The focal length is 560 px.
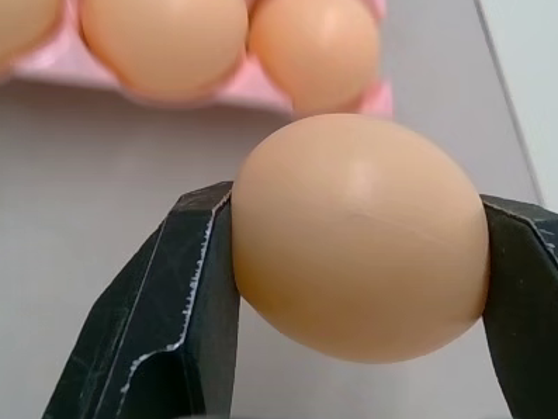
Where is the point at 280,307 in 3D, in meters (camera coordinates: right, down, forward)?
(0.000, 0.015, 0.086)

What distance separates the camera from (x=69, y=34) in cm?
12.8

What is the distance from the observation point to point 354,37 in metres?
0.156

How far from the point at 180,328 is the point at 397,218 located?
35mm

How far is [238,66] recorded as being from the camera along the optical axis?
144 mm

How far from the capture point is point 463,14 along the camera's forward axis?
244 millimetres

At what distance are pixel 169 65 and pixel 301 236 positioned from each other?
70 millimetres

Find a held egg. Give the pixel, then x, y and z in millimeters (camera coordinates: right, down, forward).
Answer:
(360, 236), at (12, 4, 80)

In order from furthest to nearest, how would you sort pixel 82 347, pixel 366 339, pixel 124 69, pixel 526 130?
pixel 526 130 → pixel 124 69 → pixel 366 339 → pixel 82 347

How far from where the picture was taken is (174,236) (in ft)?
0.253

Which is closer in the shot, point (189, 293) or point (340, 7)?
point (189, 293)

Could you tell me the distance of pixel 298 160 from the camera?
0.086 metres

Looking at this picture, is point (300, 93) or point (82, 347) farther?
point (300, 93)

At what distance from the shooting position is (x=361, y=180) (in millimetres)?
82

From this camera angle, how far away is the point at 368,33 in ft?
0.533

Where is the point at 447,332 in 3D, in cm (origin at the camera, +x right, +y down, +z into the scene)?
(2.6, 1.9, 8.6)

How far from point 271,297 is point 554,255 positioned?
0.134 ft
